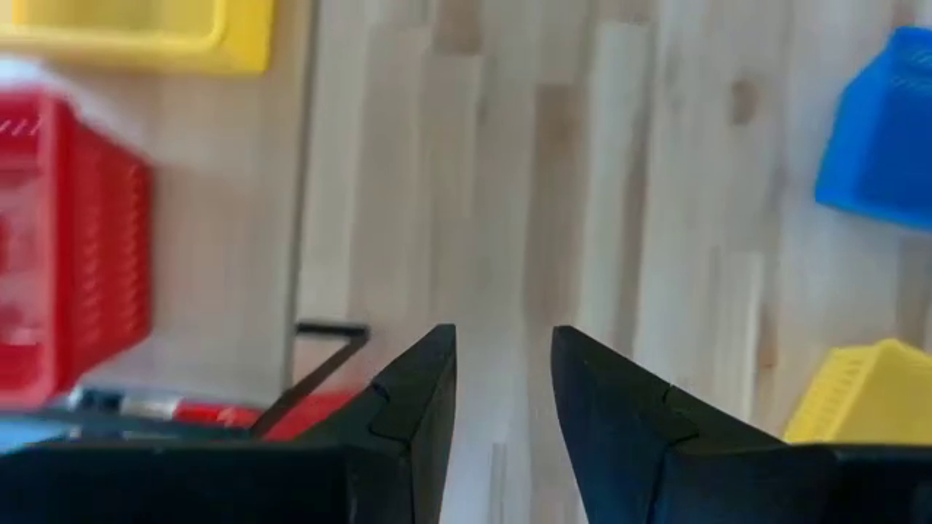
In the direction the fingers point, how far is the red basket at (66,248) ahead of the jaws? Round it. around 6 cm
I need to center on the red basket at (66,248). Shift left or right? left
